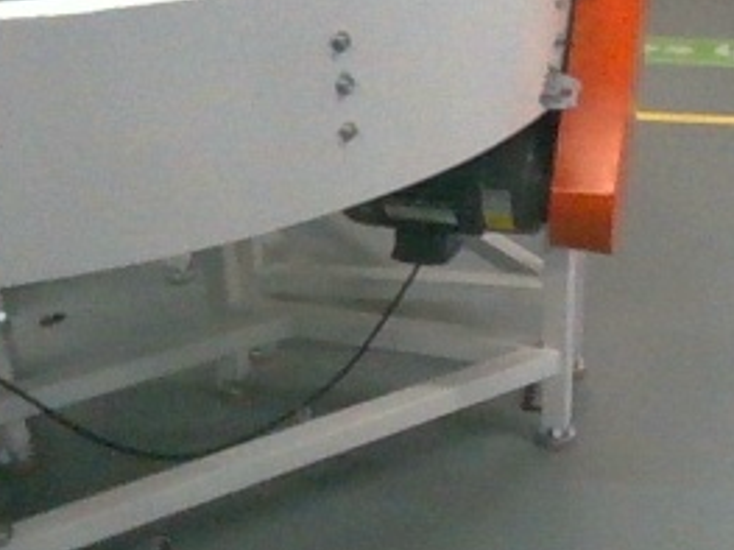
- Need the farther of pixel (604, 34) and pixel (369, 152) from the camera.
- Pixel (604, 34).
- camera to pixel (414, 101) longer than camera to pixel (481, 199)?
- No.
- How far from the camera would you say pixel (492, 132) is? No need to be exact.
- 4 ft.
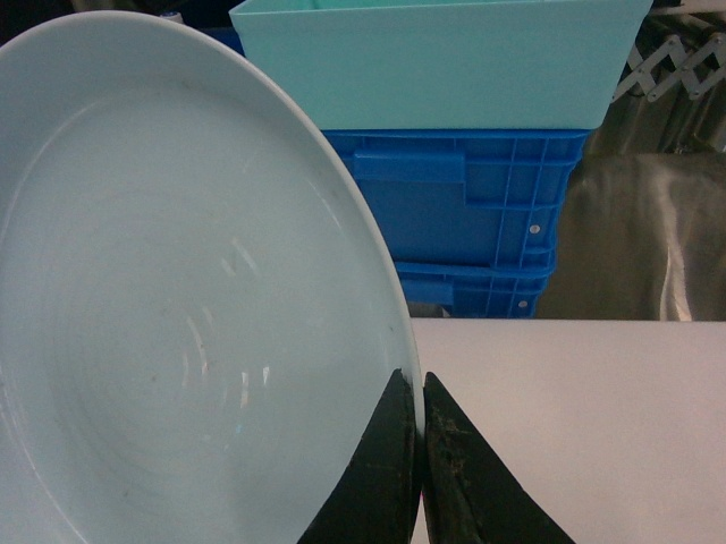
- Need the farther of the turquoise box at (442, 62) and pixel (415, 367) from the camera.
- The turquoise box at (442, 62).
- camera to pixel (666, 485) longer than camera to pixel (455, 294)?
- No.
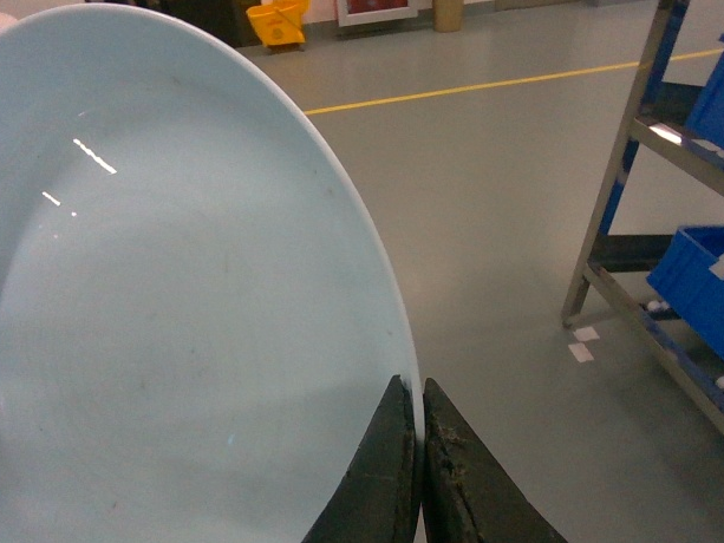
- Need the farther of the steel rack at (689, 159) and the tray at (183, 321) from the camera.
- The steel rack.
- camera to pixel (123, 512) longer than camera to pixel (595, 255)?
- No.
